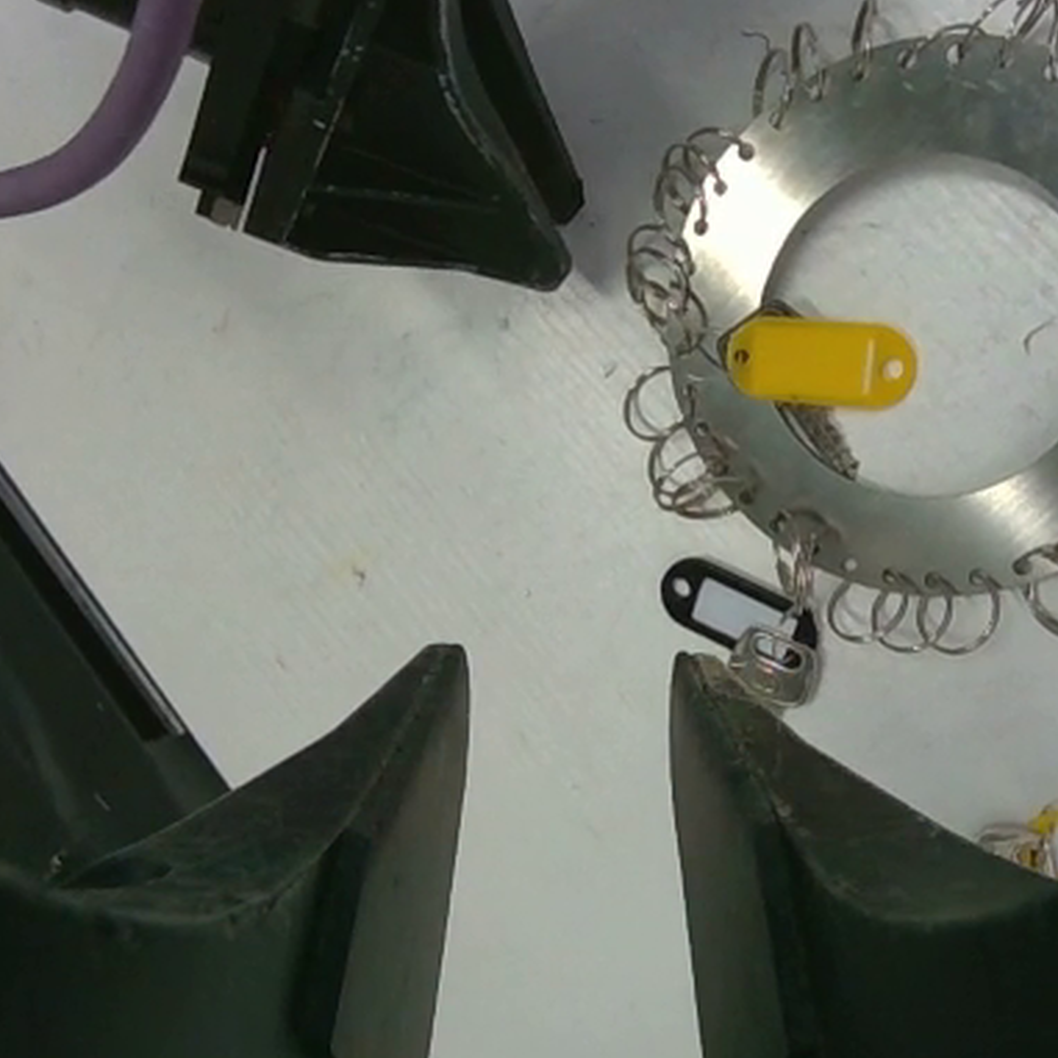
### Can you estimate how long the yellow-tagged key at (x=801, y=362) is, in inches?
roughly 2.0 inches

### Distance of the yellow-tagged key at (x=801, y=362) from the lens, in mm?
roughly 291 millimeters

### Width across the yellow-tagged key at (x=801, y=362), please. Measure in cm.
roughly 2.2 centimeters

